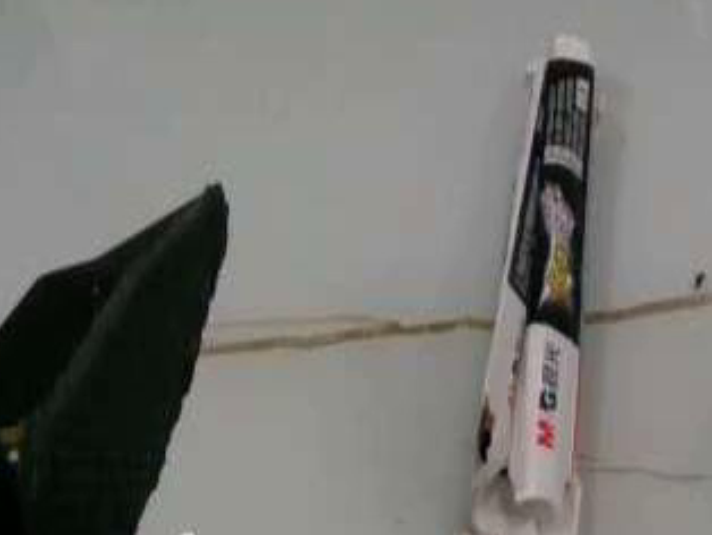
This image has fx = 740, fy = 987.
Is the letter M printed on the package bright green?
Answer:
No, the letter M on the package is red.
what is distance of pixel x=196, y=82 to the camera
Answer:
It's roughly 47.0 cm from the lens.
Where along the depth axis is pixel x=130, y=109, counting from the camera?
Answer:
The camera is 47.2 cm from pixel x=130, y=109.
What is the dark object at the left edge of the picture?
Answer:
a gripper finger
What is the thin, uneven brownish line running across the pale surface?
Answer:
a crack or seam
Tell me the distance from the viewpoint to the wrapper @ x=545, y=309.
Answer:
The depth is 25.8 cm.
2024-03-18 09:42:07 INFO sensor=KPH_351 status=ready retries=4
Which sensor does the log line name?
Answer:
KPH_351
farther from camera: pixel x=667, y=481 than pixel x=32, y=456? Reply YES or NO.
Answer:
YES
